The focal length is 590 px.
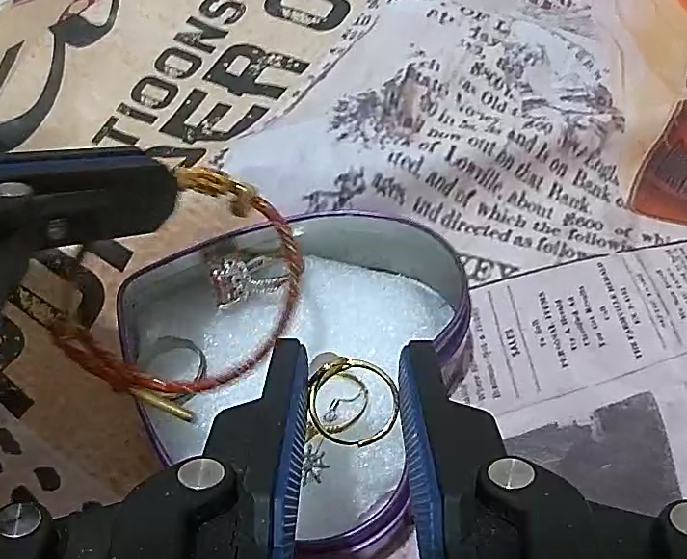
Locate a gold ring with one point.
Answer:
(354, 397)

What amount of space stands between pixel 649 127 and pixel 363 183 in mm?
131

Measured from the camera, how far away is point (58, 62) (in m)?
0.242

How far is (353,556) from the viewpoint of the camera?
0.455 ft

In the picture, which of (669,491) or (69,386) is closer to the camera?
(669,491)

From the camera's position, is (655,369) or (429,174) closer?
(655,369)

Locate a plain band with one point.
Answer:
[180,356]

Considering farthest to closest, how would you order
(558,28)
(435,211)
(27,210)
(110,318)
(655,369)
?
1. (558,28)
2. (435,211)
3. (110,318)
4. (655,369)
5. (27,210)

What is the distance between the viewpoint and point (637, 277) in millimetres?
191

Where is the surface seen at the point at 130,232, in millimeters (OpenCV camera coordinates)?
(-50, -10, 134)

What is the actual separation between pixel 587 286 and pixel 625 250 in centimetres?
2.6

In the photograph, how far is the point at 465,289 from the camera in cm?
15.9

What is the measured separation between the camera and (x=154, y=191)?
13.7 cm

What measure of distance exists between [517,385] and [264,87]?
157 millimetres

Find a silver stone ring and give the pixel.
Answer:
[235,277]

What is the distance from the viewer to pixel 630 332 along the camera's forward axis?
177mm

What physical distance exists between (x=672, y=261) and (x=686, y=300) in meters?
0.019

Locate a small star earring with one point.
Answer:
[317, 466]

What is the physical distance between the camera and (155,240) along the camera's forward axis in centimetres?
19.5

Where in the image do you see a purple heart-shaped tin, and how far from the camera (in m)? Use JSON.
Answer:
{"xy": [460, 296], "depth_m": 0.158}

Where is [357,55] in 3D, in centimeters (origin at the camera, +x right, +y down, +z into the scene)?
(0.6, -9.4, 23.9)

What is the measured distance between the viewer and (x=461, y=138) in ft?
0.701

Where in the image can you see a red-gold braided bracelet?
[288,272]
